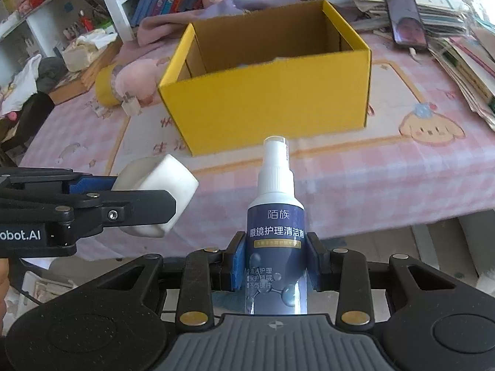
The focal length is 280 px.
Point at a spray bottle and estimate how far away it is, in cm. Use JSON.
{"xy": [276, 261], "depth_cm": 12.2}
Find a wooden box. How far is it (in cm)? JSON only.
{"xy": [73, 84], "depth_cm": 57.0}
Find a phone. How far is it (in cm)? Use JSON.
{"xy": [403, 11], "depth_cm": 47.2}
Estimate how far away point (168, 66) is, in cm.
30.6
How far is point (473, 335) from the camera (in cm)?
4.1
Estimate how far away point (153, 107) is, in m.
0.470
